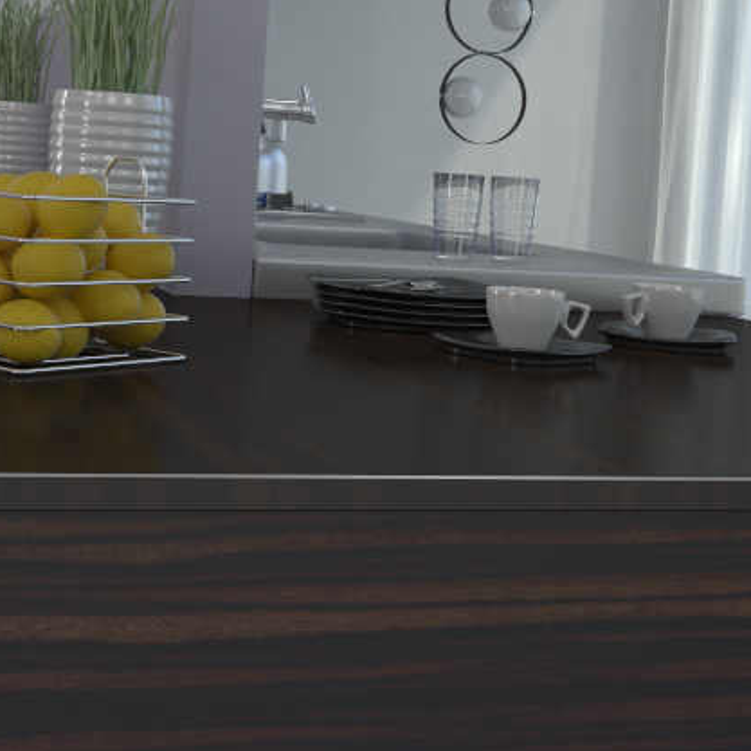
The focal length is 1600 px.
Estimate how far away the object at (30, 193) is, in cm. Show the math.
Edge pixels: (54, 173), (29, 233)
True size ≈ 5.6 cm
Size in pixels = √((54 - 29)² + (233 - 173)²) = 65 px
Depth = focal length × true size / size in pixels = 1600 × 5.6 / 65 = 137.8 cm
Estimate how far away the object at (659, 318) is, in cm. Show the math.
Edge pixels: (599, 325), (737, 337)
True size ≈ 15.5 cm
Size in pixels = √((737 - 599)² + (337 - 325)²) = 139 px
Depth = focal length × true size / size in pixels = 1600 × 15.5 / 139 = 178.4 cm
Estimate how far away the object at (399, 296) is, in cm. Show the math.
Edge pixels: (315, 294), (485, 294)
True size ≈ 19.7 cm
Size in pixels = 485 - 315 = 170 px
Depth = focal length × true size / size in pixels = 1600 × 19.7 / 170 = 185.4 cm
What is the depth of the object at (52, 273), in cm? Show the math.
Edge pixels: (10, 269), (85, 269)
True size ≈ 6.2 cm
Size in pixels = 85 - 10 = 75 px
Depth = focal length × true size / size in pixels = 1600 × 6.2 / 75 = 132.3 cm
